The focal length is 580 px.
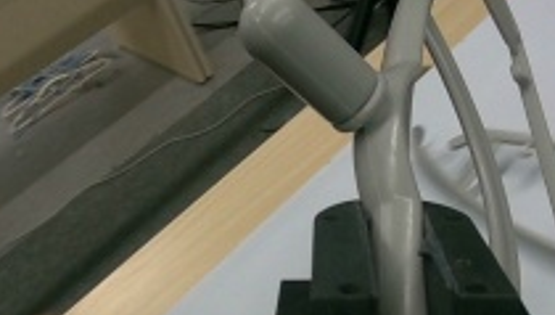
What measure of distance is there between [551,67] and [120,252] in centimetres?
118.2

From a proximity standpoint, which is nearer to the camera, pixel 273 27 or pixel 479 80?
pixel 273 27

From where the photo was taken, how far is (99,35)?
2.213 m

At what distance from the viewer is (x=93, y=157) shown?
1763mm

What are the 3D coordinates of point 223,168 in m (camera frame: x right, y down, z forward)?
(-0.139, 0.031, 1.550)

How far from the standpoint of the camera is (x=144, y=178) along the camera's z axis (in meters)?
1.622

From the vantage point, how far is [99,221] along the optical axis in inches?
61.17

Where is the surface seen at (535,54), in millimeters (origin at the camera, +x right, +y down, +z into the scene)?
(240, -96, 519)

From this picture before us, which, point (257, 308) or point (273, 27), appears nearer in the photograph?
point (273, 27)

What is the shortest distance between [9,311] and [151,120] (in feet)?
2.192

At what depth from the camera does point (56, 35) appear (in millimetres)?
1520

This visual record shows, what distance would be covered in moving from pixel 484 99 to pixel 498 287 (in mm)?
455

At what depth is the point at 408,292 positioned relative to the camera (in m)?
0.088

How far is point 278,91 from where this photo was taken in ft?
5.631

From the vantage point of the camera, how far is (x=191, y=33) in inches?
69.20

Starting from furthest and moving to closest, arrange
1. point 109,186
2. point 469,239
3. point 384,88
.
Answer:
point 109,186
point 384,88
point 469,239

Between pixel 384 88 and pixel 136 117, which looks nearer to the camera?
pixel 384 88

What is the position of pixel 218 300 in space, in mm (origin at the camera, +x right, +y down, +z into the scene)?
(-44, 108, 434)

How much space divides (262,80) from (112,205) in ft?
1.872

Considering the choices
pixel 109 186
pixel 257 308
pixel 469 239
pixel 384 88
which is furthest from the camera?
pixel 109 186

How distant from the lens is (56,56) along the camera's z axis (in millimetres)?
1540

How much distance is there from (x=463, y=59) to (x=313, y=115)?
15.7 cm

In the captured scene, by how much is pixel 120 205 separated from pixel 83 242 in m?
0.134
